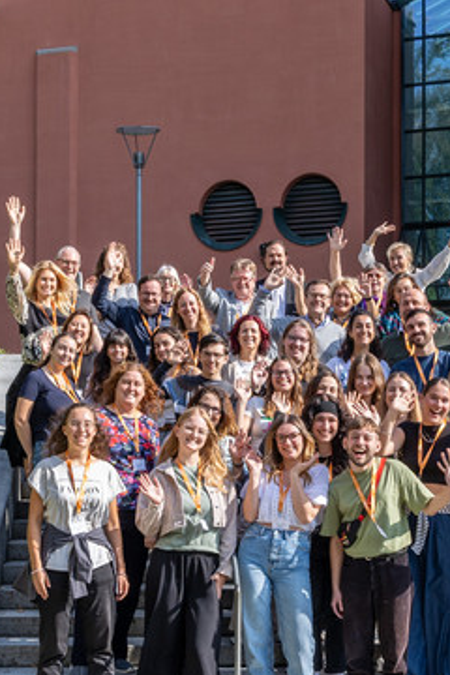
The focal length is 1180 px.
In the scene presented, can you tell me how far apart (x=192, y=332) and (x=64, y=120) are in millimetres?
14720

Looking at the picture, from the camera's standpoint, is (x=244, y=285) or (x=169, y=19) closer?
(x=244, y=285)

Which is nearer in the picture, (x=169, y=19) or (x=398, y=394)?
(x=398, y=394)

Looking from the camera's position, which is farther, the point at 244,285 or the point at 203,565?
the point at 244,285

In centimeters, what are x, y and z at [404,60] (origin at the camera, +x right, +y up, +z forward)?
(374, 577, 2470)

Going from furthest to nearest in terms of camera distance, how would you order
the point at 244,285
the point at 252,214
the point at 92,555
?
the point at 252,214, the point at 244,285, the point at 92,555

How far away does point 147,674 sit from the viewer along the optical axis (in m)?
6.40

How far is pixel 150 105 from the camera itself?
72.4 ft

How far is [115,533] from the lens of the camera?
6548mm

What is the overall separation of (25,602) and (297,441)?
7.58ft

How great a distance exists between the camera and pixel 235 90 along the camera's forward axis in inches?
851

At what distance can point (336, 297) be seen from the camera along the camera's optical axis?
8997 millimetres

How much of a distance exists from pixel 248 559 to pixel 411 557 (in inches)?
38.0

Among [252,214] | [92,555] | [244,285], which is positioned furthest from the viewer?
[252,214]

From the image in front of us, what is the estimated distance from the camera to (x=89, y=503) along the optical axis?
6.49 metres

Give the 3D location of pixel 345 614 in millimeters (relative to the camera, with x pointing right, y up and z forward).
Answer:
(668, -1531, 6457)

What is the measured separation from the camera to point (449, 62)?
24.6m

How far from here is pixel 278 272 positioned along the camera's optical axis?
930 centimetres

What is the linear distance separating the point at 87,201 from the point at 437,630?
16.7m

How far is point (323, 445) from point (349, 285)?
2.28 m

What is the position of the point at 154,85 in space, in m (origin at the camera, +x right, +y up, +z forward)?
(-1.29, 4.66, 22.06)

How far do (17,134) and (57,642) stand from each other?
18.1 m

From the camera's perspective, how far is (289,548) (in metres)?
6.59
